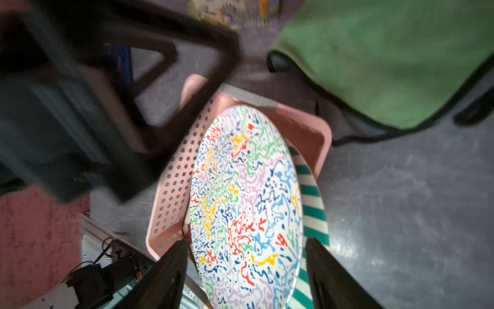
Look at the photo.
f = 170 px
Check the distance from my fingertips to the green cloth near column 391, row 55. Reply in plain English.

Around 24.5cm to the green cloth.

how far ahead along the gripper direction is the plate near column 246, row 206
Reply in plain English.

9.6cm along the approach axis.

Tell me if the tool tip is pointed at the plate near column 246, row 206 with no more than 3cm of miss. Yes or no?

no

